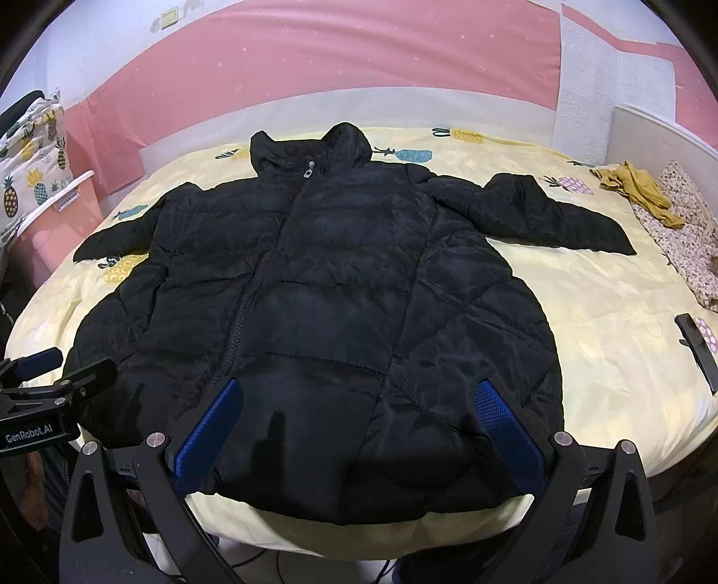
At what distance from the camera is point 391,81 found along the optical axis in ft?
2.179

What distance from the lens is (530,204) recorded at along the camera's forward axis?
1.122 feet

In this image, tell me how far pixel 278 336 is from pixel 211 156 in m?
0.922

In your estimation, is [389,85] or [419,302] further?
[389,85]

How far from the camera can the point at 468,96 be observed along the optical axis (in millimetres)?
660

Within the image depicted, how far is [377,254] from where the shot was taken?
266mm

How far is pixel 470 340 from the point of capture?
0.190 meters

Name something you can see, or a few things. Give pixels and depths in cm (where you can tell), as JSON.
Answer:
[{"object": "dark flat remote", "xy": [696, 351]}, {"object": "floral cloth", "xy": [687, 243]}, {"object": "black quilted hooded jacket", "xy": [323, 306], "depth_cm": 21.5}, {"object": "mustard garment", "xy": [637, 189]}, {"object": "pale yellow pineapple-print cover", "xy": [606, 315]}]

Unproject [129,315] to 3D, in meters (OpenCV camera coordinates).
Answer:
(-0.227, 0.011, 0.218)

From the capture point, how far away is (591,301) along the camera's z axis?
0.814 ft

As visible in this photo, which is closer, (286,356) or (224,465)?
(224,465)

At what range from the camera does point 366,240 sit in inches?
11.39

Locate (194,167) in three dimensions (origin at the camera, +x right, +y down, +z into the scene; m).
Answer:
(-0.532, -0.460, 0.747)

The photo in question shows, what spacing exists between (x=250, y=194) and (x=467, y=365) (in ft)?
1.135

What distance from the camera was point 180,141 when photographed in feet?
2.668

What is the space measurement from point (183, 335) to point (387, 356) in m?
0.163

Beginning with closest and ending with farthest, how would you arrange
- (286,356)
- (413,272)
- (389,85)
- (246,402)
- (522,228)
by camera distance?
(246,402), (286,356), (413,272), (522,228), (389,85)

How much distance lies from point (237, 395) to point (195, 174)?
85.1 cm
